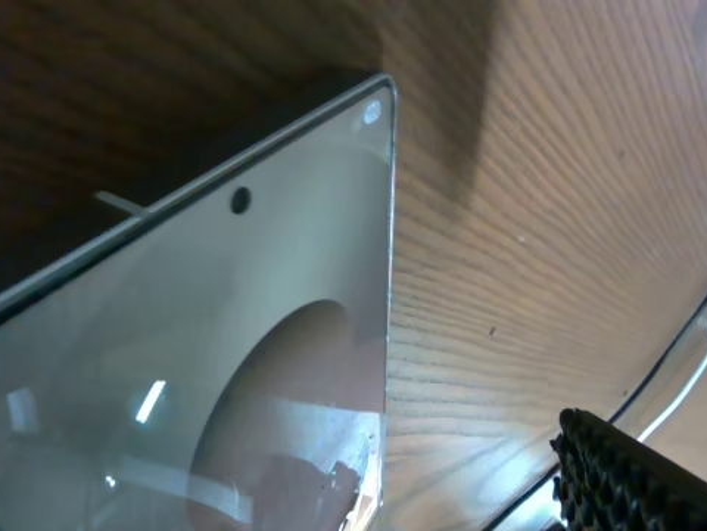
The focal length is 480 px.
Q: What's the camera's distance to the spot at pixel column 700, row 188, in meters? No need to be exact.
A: 0.24 m
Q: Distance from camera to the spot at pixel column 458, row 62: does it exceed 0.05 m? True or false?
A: true
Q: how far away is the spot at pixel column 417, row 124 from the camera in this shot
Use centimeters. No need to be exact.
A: 10 cm
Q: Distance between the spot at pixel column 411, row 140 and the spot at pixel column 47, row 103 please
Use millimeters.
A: 65 mm
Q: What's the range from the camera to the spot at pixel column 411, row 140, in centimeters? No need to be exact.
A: 10 cm
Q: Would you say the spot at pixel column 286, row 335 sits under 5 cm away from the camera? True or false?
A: false
